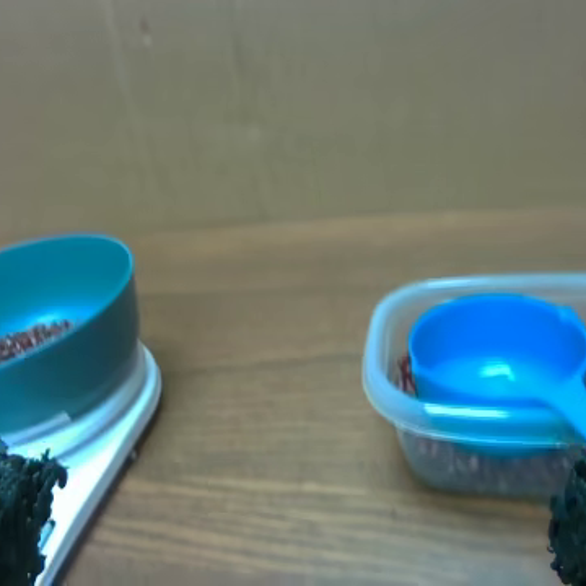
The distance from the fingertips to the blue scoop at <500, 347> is 23.7 cm.
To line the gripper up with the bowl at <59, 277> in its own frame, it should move 19.0 cm to the left and 8.4 cm down.
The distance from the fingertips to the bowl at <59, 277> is 35.7 cm.
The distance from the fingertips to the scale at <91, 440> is 26.2 cm.
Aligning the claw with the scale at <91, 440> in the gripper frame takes 13.2 cm to the left and 14.2 cm down.
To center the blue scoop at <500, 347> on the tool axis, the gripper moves 10.9 cm to the right and 8.5 cm down.
